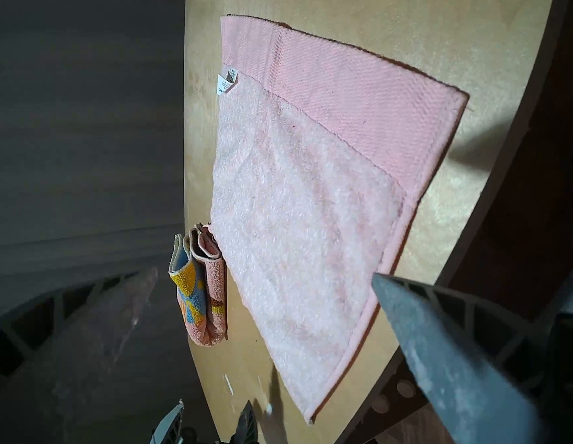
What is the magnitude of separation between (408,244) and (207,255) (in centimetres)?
39.6

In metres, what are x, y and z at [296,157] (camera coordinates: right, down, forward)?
(0.009, -0.053, 0.269)

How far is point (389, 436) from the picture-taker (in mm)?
1362

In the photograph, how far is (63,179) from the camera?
3.545 feet

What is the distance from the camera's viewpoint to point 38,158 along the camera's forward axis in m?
0.99

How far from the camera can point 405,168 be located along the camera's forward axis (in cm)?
17.7

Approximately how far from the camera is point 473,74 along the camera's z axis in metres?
0.14

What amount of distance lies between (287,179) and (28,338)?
0.789 feet

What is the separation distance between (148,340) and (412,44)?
1.97 metres

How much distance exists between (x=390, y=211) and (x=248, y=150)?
204mm

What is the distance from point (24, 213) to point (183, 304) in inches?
36.90

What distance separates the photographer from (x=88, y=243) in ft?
4.19

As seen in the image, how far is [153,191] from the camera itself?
128.0 cm

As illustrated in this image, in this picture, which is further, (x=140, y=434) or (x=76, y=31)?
(x=140, y=434)

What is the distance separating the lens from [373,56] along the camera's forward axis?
0.595ft

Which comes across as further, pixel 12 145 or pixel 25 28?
pixel 12 145

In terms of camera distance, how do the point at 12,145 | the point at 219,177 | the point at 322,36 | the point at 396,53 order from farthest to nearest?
1. the point at 12,145
2. the point at 219,177
3. the point at 322,36
4. the point at 396,53

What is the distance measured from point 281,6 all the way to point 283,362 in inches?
14.22

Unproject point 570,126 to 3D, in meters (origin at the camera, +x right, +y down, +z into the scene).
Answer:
(0.593, -0.184, 0.587)

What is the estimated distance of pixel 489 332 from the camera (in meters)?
0.07

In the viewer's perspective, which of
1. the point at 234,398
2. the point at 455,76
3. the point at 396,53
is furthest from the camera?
the point at 234,398

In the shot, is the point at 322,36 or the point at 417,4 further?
the point at 322,36

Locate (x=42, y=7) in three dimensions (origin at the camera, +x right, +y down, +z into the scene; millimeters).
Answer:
(-710, -614, 733)
